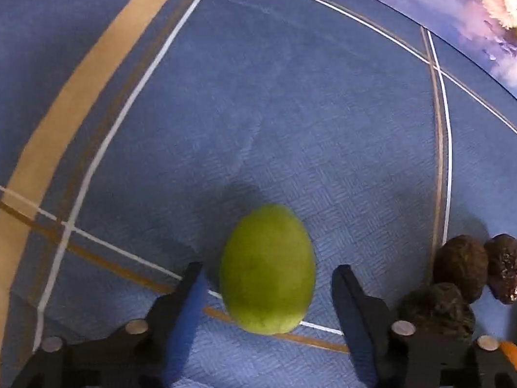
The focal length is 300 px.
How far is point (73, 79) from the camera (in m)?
0.136
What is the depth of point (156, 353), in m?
0.066
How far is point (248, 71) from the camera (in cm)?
16.5
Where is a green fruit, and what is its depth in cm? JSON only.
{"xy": [268, 262], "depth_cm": 10.3}
